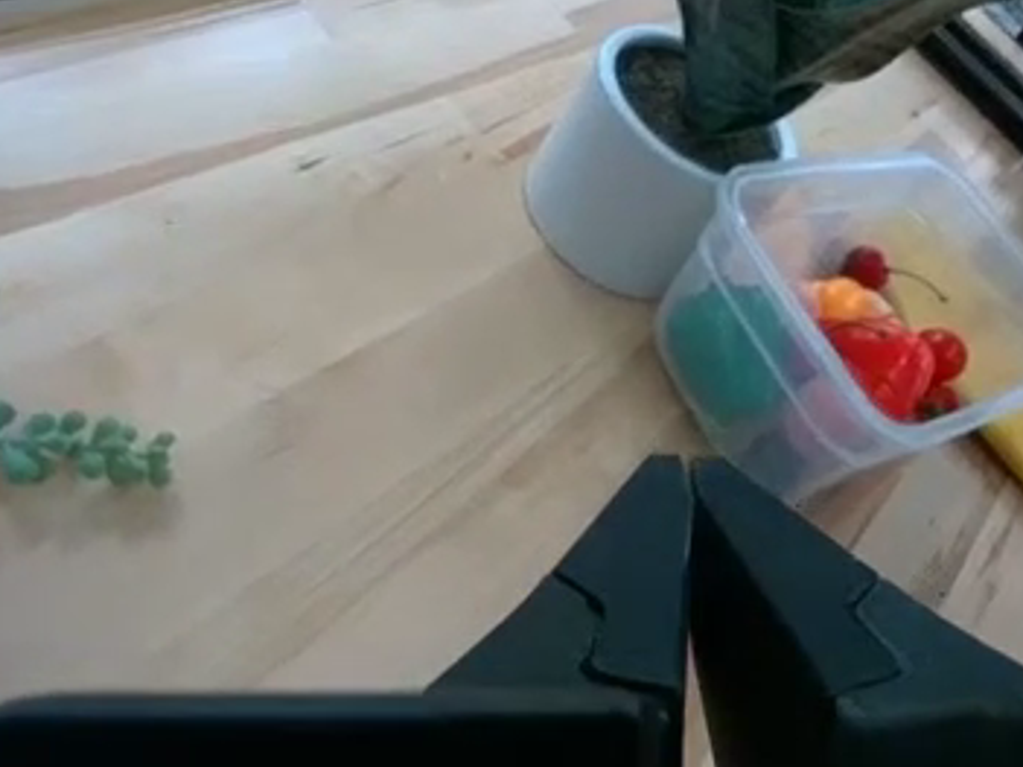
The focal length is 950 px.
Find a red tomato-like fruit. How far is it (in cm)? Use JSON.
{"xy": [884, 357], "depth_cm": 38.4}
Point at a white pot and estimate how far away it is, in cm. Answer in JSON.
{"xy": [619, 196], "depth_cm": 37.4}
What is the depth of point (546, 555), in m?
0.32
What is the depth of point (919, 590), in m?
0.40
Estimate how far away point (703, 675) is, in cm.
9.3
